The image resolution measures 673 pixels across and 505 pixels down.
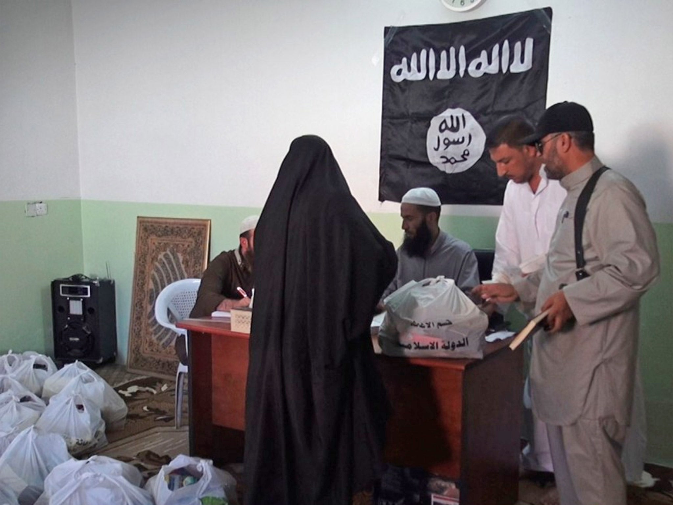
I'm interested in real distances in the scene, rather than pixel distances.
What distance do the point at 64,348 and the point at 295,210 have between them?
11.5 feet

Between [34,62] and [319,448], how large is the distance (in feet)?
13.1

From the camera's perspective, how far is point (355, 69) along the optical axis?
4066 millimetres

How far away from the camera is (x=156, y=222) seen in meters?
4.96

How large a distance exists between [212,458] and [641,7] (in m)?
3.00

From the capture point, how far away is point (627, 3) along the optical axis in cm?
326

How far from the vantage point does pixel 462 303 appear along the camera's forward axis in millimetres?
2328

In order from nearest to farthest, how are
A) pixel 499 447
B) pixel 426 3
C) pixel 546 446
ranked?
pixel 499 447
pixel 546 446
pixel 426 3

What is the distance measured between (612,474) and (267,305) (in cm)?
121

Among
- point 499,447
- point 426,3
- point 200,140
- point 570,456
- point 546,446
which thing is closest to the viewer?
point 570,456

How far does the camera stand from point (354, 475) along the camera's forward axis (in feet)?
7.03

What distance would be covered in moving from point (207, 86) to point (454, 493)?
3338 millimetres

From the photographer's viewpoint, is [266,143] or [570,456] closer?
[570,456]

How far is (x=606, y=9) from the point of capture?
10.9 feet

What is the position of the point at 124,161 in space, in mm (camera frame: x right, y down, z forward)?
(-1616, -695, 5094)

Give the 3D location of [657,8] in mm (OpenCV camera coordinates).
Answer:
(1529, -1161, 3188)

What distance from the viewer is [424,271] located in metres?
3.46

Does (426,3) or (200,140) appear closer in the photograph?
(426,3)

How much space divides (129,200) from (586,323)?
12.8 feet

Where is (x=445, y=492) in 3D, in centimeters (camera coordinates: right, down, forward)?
(39, 85, 236)

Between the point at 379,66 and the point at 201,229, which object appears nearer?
the point at 379,66

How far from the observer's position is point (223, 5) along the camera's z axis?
14.8 feet

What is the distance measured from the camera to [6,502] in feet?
8.32
